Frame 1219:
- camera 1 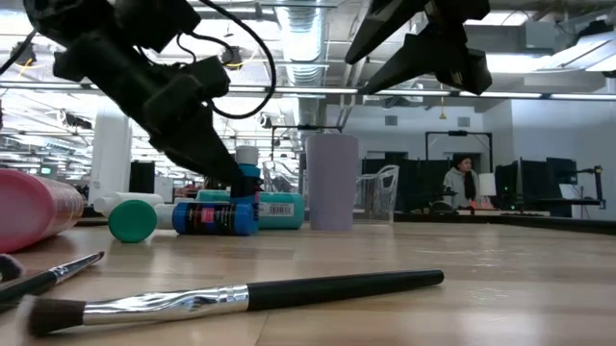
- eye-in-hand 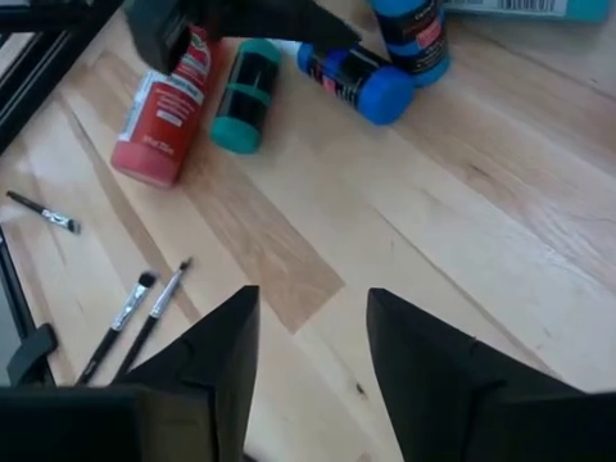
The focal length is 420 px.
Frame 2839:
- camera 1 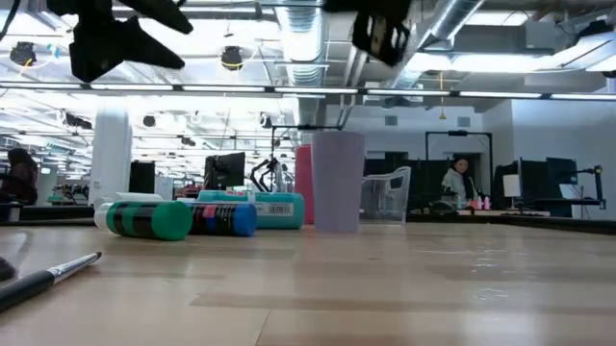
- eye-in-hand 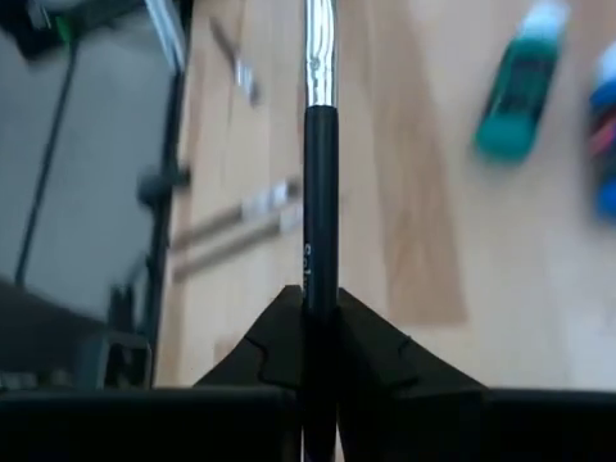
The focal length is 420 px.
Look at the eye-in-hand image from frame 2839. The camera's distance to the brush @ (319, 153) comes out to 8.7cm.
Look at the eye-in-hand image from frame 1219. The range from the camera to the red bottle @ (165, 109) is 29.8cm.
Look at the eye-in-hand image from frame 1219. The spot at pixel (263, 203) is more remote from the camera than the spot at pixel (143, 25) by 11.9cm.
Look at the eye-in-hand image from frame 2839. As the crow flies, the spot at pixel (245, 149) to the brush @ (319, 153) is 28.9cm.
